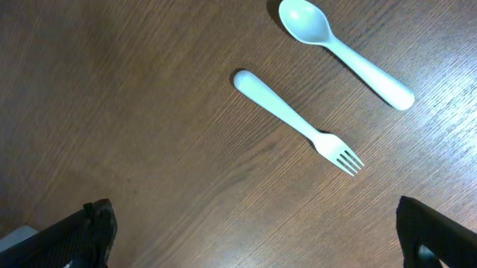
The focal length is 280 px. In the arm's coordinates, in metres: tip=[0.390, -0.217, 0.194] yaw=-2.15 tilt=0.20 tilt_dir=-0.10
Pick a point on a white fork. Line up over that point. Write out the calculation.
White fork: at (330, 145)
Where the gripper would land: (268, 100)
Error right in the picture ~ 0.066 m
Error up in the picture ~ -0.048 m
Picture right, in the arm's axes = (cos(yaw), sin(yaw)) = (cos(-2.15), sin(-2.15)) = (-0.547, -0.837)
Picture up, in the arm's axes = (-sin(yaw), cos(yaw)) = (0.837, -0.547)
Move = error right * picture right + error up * picture up = 0.066 * (-0.547, -0.837) + (-0.048) * (0.837, -0.547) = (-0.076, -0.029) m
Target = tip + move = (0.390, -0.217) + (-0.076, -0.029) = (0.314, -0.246) m
Length of the move = sqrt((-0.076)**2 + (-0.029)**2) = 0.081 m
Lined up before moving (within 0.02 m)? 0.081 >= 0.02, so no
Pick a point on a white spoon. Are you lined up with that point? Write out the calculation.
White spoon: at (303, 18)
Where the gripper would land: (268, 100)
Error right in the picture ~ 0.032 m
Error up in the picture ~ 0.079 m
Picture right, in the arm's axes = (cos(yaw), sin(yaw)) = (cos(-2.15), sin(-2.15)) = (-0.547, -0.837)
Picture up, in the arm's axes = (-sin(yaw), cos(yaw)) = (0.837, -0.547)
Move = error right * picture right + error up * picture up = 0.032 * (-0.547, -0.837) + 0.079 * (0.837, -0.547) = (0.049, -0.070) m
Target = tip + move = (0.390, -0.217) + (0.049, -0.070) = (0.439, -0.287) m
Length of the move = sqrt(0.049**2 + (-0.070)**2) = 0.085 m
Lined up (within 0.02 m)? 0.085 >= 0.02, so no
